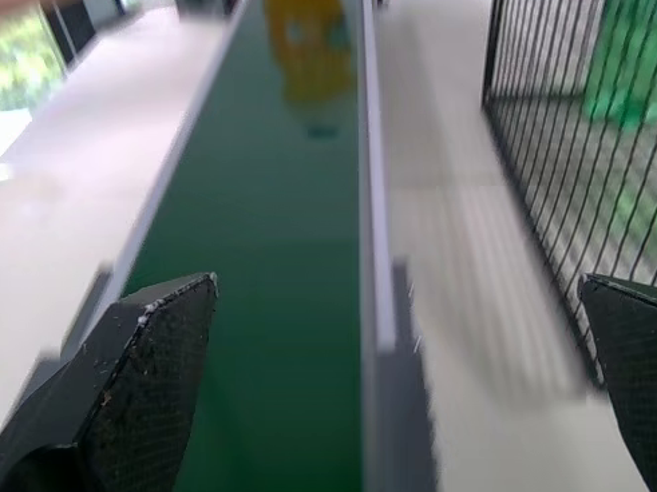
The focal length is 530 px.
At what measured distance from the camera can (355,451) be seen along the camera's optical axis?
12.6 centimetres

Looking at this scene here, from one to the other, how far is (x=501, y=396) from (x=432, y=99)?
25.6 cm

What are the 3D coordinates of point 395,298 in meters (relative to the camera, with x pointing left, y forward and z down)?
(-0.021, 0.165, 0.017)

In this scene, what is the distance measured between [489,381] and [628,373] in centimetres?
14.1

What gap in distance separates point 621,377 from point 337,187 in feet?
0.450

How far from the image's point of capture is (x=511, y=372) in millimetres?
220

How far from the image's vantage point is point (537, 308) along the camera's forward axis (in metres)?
0.246

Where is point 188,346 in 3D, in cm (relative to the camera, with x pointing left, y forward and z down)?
(2.3, 8.7, 1.6)

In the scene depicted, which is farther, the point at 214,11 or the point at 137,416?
the point at 214,11

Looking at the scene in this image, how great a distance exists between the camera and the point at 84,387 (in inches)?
2.43

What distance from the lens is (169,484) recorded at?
0.075m

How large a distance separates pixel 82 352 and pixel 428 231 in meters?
0.242

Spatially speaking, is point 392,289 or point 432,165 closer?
point 392,289

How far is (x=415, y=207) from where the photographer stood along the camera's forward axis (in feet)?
1.013

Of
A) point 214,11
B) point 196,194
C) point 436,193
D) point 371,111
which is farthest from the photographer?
point 214,11

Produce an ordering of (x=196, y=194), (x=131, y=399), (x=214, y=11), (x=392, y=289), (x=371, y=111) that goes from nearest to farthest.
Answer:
1. (x=131, y=399)
2. (x=392, y=289)
3. (x=196, y=194)
4. (x=371, y=111)
5. (x=214, y=11)

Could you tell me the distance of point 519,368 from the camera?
0.728ft

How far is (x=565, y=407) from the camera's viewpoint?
0.206m

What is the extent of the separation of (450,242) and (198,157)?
0.139 meters

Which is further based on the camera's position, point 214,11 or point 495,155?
point 214,11

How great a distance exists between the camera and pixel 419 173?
33.3 cm

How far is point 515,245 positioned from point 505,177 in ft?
0.209

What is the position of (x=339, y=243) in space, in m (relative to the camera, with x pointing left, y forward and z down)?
(-0.004, 0.183, -0.001)
